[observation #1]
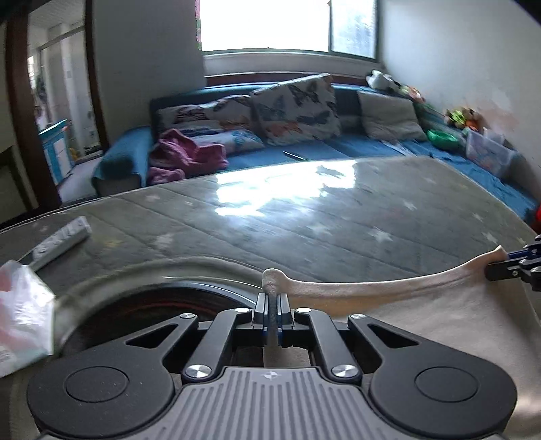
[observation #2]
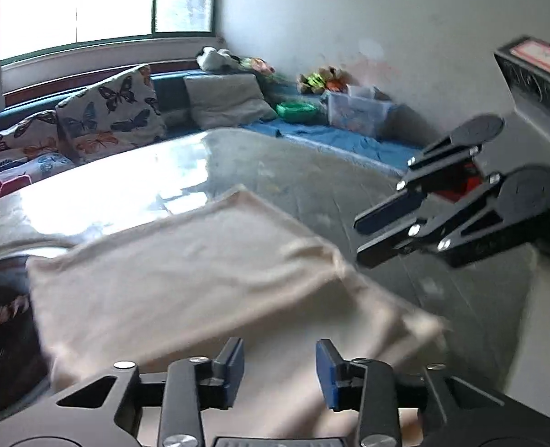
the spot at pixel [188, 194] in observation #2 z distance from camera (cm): 45.9
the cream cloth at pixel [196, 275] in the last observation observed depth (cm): 29.8
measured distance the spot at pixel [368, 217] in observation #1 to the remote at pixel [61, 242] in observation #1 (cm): 39.8
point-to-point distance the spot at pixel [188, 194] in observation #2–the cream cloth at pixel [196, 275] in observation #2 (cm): 19.0
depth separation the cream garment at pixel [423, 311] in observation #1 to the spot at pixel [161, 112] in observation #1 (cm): 113.7
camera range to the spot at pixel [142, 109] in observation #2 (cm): 179.6
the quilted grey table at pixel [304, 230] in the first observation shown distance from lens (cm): 27.5
